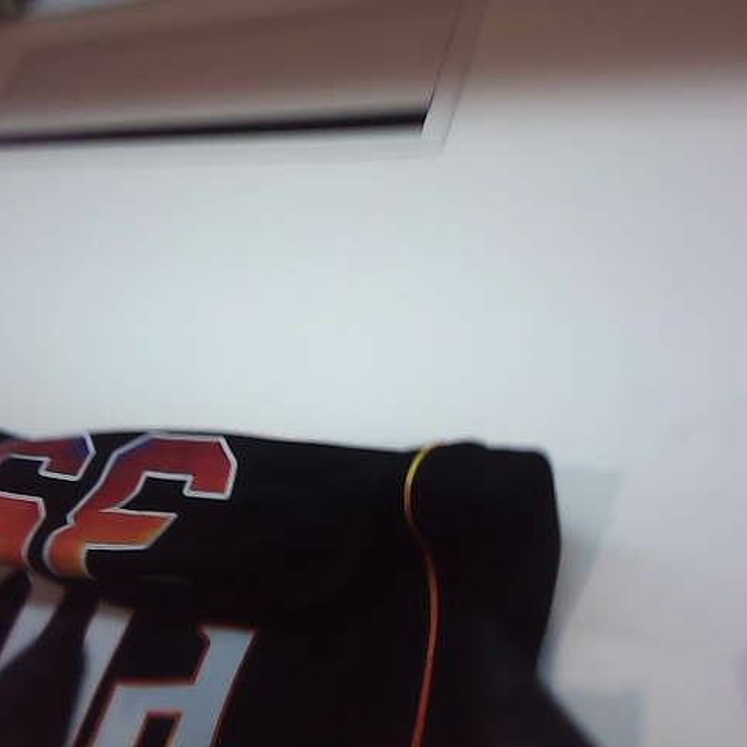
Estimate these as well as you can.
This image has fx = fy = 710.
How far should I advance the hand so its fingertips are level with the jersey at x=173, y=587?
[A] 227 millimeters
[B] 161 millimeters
[B] 161 millimeters
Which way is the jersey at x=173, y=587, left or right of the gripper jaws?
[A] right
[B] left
[B] left
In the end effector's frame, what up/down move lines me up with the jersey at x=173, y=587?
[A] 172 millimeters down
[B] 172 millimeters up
[A] 172 millimeters down
